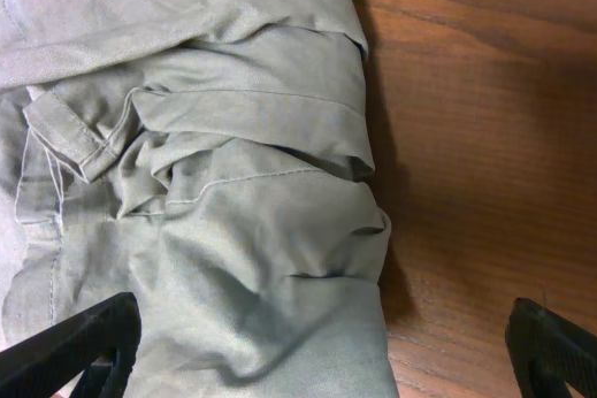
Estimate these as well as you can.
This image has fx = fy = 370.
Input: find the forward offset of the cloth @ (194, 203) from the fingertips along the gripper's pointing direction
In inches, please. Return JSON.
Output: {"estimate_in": 3.0}
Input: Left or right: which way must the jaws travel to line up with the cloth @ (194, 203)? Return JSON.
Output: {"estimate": "left"}
